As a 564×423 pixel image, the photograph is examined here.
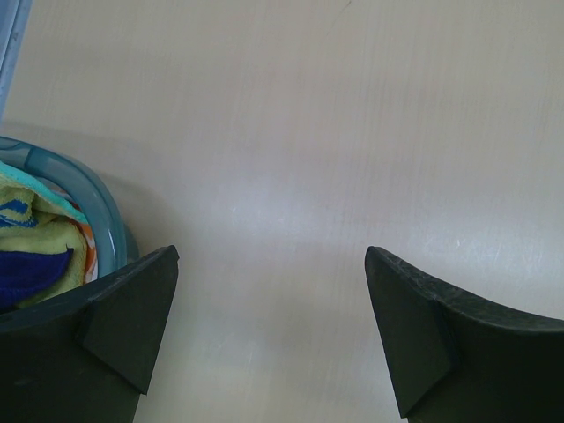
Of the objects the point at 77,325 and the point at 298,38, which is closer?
the point at 77,325

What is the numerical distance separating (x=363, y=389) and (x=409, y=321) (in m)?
0.187

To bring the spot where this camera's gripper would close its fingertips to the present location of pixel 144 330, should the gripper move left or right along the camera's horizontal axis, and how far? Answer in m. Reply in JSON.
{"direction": "left", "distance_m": 0.041}

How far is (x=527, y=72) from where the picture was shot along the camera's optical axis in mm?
274

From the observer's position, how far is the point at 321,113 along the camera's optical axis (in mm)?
282

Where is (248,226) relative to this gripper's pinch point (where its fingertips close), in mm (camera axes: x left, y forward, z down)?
(23, 127, -9)

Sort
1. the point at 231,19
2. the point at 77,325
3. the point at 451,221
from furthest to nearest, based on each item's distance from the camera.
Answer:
1. the point at 231,19
2. the point at 451,221
3. the point at 77,325

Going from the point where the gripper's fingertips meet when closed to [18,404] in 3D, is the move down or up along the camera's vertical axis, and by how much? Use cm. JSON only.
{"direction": "down", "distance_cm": 1.9}

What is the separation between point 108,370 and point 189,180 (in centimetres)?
20.8

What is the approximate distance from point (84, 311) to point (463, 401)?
0.289 ft

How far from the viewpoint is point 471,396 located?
0.069m

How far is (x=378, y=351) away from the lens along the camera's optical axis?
10.21 inches

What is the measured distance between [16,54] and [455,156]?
1.298 ft

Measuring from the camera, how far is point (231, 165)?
0.283 metres

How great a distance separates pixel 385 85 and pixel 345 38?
0.054 metres

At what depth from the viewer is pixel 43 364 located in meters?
0.068

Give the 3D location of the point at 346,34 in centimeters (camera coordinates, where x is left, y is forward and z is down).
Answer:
(-5.3, 28.9, -15.3)

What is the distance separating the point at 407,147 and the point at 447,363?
0.224m

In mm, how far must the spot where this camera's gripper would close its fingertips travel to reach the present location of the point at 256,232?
128

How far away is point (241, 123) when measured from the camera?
0.287 meters

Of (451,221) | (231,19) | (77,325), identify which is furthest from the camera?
(231,19)

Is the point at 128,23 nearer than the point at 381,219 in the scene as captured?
No

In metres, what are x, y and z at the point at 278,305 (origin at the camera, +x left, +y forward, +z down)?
(0.005, 0.269, 0.069)

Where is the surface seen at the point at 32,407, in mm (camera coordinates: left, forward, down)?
(50, 68, 38)

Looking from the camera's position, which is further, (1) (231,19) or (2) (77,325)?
(1) (231,19)

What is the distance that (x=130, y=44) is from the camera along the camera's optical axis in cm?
30.3

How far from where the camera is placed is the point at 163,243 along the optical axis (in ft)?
0.922
